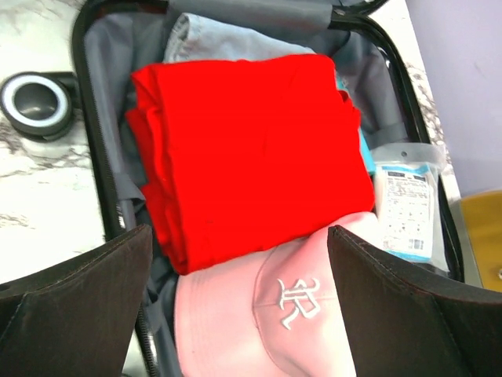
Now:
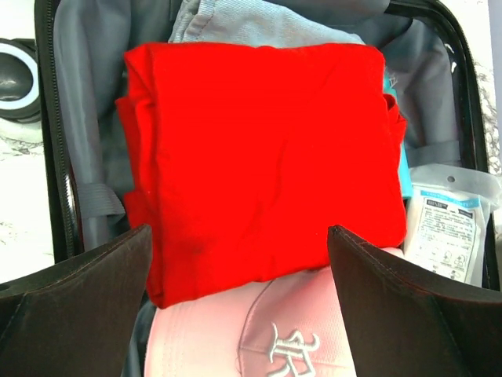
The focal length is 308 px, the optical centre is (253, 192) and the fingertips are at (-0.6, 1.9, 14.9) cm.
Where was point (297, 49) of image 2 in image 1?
[266, 61]
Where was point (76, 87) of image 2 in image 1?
[102, 99]
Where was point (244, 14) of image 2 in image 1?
[221, 36]
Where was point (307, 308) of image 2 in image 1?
[306, 261]
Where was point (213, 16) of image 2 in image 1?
[199, 40]
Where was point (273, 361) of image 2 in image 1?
[284, 308]
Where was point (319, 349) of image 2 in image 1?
[320, 288]
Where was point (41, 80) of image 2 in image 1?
[80, 94]
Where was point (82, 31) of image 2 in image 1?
[102, 58]
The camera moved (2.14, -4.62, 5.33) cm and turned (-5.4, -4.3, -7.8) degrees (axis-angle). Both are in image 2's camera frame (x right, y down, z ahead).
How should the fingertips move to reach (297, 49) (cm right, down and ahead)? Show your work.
Match in image 1: (266, 61)
Lens distortion: small
Corrected for the turn = (266, 61) rotated by (5.4, 4.3, 7.8) degrees = (311, 29)
Disparity in y = 29 − 49 = -20 px
Pixels from centre = 29 − 192 = -163 px
Depth = (focal length × move down − pixels from centre × move ahead) / disparity = (308 × (-4.62) − (-163) × 5.33) / (-20) = (-1422.96 − (-868.79)) / (-20) = -554.17 / (-20) = 27.7 cm
Right of the camera = (x − centre x) × depth / focal length = (297 − 253) × 27.7 / 308 = 4.0 cm
Down from the camera = (y − centre y) × depth / focal length = (49 − 192) × 27.7 / 308 = -12.9 cm
From the fingertips = (right, down, depth) − fingertips = (4.0, -12.9, 27.7) − (-0.6, 1.9, 14.9) = (4.6, -14.8, 12.8) cm
Between the fingers? no
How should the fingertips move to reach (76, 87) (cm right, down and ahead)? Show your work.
Match in image 1: (102, 99)
Lens distortion: small
Corrected for the turn = (102, 99) rotated by (5.4, 4.3, 7.8) degrees = (141, 51)
Disparity in x = 141 − 76 = 65 px
Pixels from centre = 141 − 253 = -112 px
Depth = (focal length × move right − pixels from centre × move ahead) / disparity = (308 × 2.14 − (-112) × 5.33) / 65 = (659.12 − (-596.96)) / 65 = 1256.08 / 65 = 19.3 cm
Right of the camera ≈ -11.2 cm
Down from the camera ≈ -6.7 cm
From the fingertips = (right, down, depth) − fingertips = (-11.2, -6.7, 19.3) − (-0.6, 1.9, 14.9) = (-10.6, -8.6, 4.4) cm
Between the fingers? no
